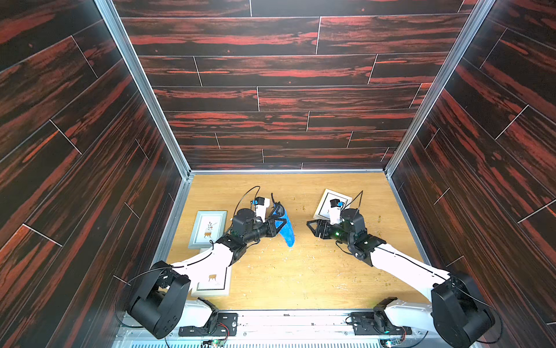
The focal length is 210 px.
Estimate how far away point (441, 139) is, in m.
0.858
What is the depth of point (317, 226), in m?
0.761
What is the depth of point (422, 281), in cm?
46.9
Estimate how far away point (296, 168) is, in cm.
125.9
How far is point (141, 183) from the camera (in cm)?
87.0
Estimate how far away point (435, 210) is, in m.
0.896
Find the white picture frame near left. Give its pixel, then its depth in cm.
(218, 282), 83.9 cm
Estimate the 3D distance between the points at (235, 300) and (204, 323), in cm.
18.5
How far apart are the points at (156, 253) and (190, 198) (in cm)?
30.6
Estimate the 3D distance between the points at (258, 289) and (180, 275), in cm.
44.7
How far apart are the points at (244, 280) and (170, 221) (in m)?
0.509
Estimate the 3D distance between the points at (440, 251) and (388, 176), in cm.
51.3
